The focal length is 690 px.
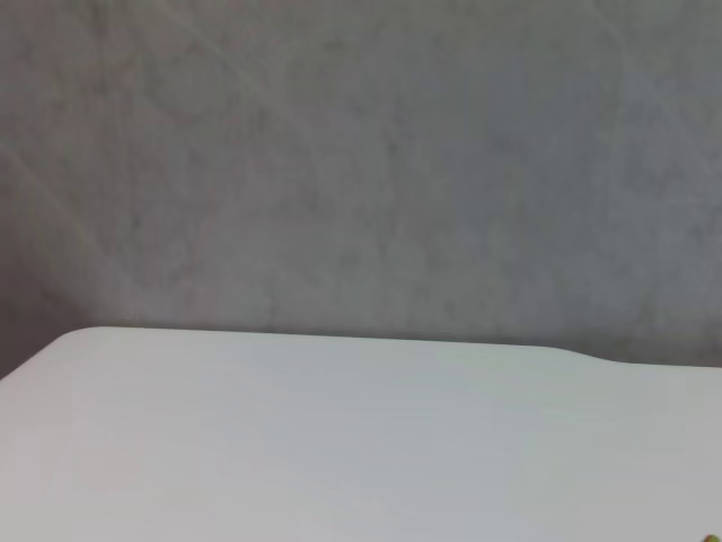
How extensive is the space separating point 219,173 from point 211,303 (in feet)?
0.34

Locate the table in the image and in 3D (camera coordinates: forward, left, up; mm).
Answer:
(340, 442), at (399, 8, -97)

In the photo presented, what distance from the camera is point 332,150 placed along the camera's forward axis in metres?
0.50

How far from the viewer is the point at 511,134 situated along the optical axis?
1.595ft

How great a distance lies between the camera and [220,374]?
0.48 m

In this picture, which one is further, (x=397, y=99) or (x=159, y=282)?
(x=159, y=282)

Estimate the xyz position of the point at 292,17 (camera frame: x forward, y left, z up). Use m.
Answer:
(0.474, 0.042, 0.176)

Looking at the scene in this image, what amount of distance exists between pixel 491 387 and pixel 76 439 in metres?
0.26

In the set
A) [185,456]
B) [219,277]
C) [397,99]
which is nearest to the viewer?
[185,456]

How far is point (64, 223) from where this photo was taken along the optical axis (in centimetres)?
53.6

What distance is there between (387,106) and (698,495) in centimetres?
30.7

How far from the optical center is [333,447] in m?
0.39

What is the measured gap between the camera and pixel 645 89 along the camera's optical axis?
474 mm

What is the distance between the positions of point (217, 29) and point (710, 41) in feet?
1.09

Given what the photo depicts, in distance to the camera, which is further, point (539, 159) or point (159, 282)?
point (159, 282)

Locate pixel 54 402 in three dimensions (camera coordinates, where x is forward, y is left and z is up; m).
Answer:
(0.441, 0.190, -0.082)

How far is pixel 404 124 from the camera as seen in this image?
0.49 metres

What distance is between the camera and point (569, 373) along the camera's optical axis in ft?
1.59
